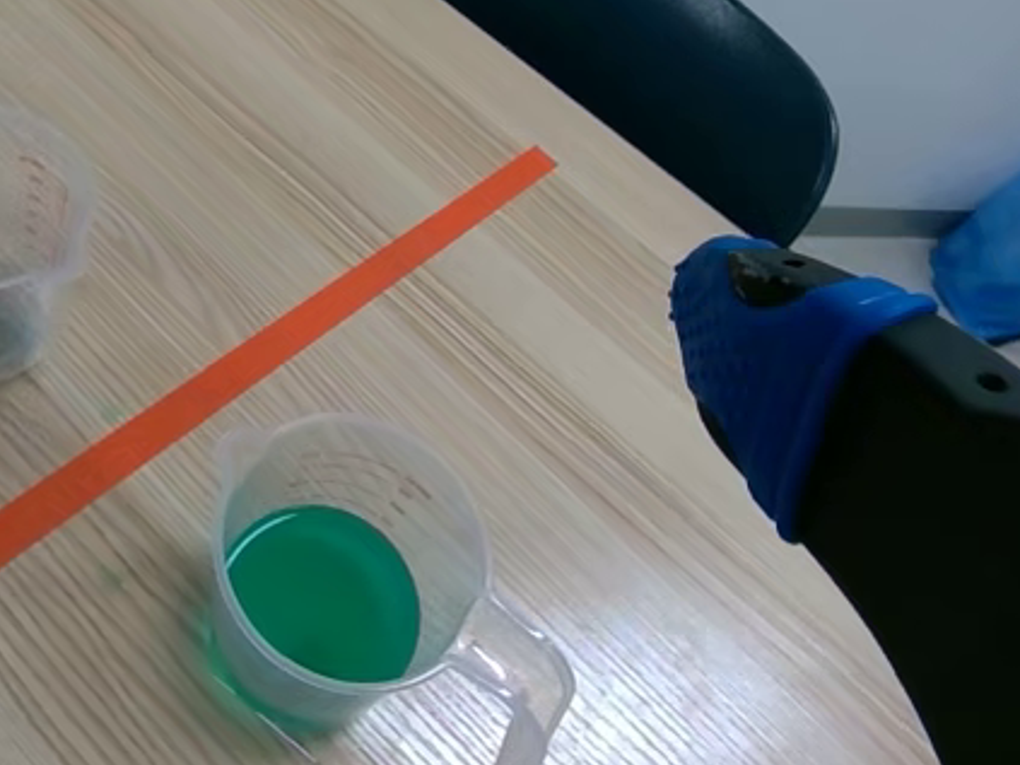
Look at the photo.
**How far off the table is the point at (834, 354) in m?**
0.309 meters.

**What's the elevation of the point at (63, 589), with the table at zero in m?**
0.000 meters.

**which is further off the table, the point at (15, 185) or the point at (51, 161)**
The point at (51, 161).

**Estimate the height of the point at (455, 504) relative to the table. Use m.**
0.078 meters.

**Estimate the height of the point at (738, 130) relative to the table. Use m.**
0.027 meters.

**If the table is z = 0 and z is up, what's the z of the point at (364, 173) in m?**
0.000 meters.

